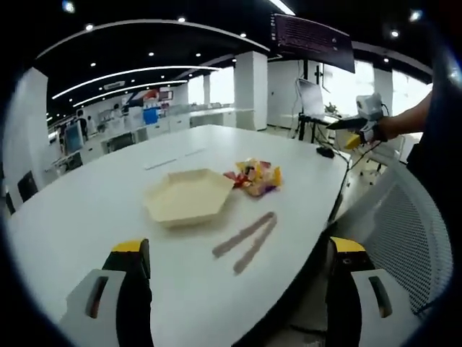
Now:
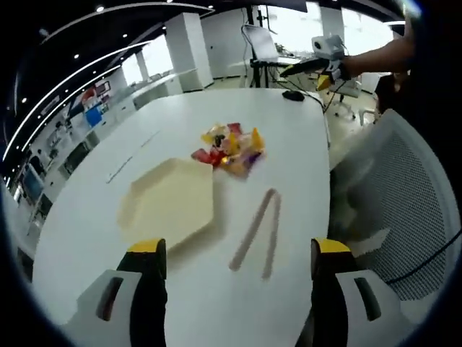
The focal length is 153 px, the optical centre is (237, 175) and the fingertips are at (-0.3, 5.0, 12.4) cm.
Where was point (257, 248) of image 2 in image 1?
[242, 247]
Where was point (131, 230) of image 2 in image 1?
[154, 204]
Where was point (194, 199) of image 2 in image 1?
[211, 200]
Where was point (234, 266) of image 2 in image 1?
[217, 253]
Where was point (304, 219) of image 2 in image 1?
[290, 241]
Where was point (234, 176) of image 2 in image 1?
[249, 197]
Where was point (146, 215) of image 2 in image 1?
[169, 199]
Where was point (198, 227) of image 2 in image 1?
[204, 214]
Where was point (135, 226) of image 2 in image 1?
[157, 202]
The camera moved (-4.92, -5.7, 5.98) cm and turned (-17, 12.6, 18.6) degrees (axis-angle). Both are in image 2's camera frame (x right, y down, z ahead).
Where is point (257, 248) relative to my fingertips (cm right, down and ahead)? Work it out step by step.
In image 1: (242, 247)
Lens distortion: small
Corrected for the turn = (242, 247) rotated by (17, -12.6, -18.6) degrees = (223, 198)
Shift in y = 198 - 248 = -50 px
Pixels from centre = 198 - 175 = 23 px
Depth = (focal length * move down - pixels from centre * move ahead) / shift = (153 * (-5.7) - 23 * 5.98) / (-50) = (-872.1 - 137.54) / (-50) = -1009.64 / (-50) = 20.2 cm
Right of the camera ~ 3.0 cm
Down from the camera ~ 10.4 cm
From the fingertips = (right, down, depth) - fingertips = (3.0, 10.4, 20.2) - (-0.3, 5.0, 12.4) = (3.3, 5.4, 7.8) cm
Between the fingers? no
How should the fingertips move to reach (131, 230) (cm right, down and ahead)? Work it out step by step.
In image 1: (154, 204)
Lens distortion: too large to triangulate
Estimated depth ~ 22.9 cm
Right of the camera ~ -20.4 cm
Down from the camera ~ 10.6 cm
From the fingertips = (right, down, depth) - fingertips = (-20.4, 10.6, 22.9) - (-0.3, 5.0, 12.4) = (-20.1, 5.6, 10.5) cm
Between the fingers? no
